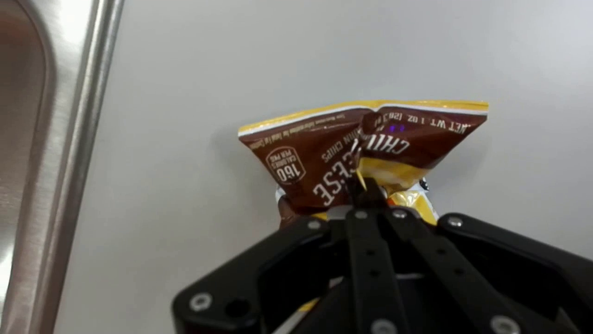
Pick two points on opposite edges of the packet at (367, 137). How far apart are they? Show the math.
Physical span ≈ 4.1 cm
Edges: (358, 101), (379, 183)
Span in pixels = √((379 − 358)² + (183 − 101)²) = 85 px
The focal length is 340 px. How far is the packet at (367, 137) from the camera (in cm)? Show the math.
Depth = focal length × physical span / span in pixels = 340 × 4.1 / 85 = 16.4 cm
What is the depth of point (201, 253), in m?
0.219
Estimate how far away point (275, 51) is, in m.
0.192
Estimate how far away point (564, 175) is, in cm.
20.7
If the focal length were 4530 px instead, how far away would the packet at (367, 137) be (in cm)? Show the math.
Depth = focal length × physical span / span in pixels = 4530 × 4.1 / 85 = 218.5 cm
